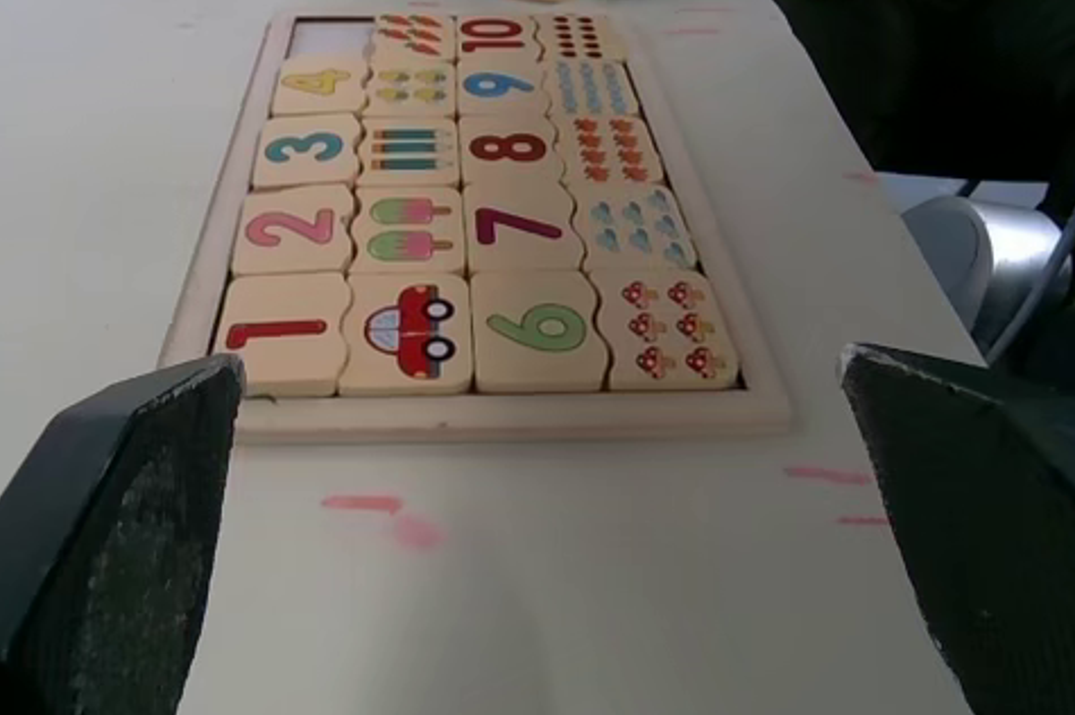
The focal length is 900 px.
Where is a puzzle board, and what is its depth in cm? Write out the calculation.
Pixel: (465, 240)
Edge pixels: (204, 225), (718, 225)
Span in pixels = 718 - 204 = 514 px
True span ≈ 13.2 cm
Depth = focal length * true span / span in pixels = 900 * 13.2 / 514 = 23.1 cm
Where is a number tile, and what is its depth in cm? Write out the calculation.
Pixel: (535, 338)
Edge pixels: (474, 332), (596, 332)
Span in pixels = 596 - 474 = 122 px
True span ≈ 2.7 cm
Depth = focal length * true span / span in pixels = 900 * 2.7 / 122 = 19.9 cm
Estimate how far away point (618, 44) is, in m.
0.305
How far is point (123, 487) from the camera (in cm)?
6.8
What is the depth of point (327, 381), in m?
0.181
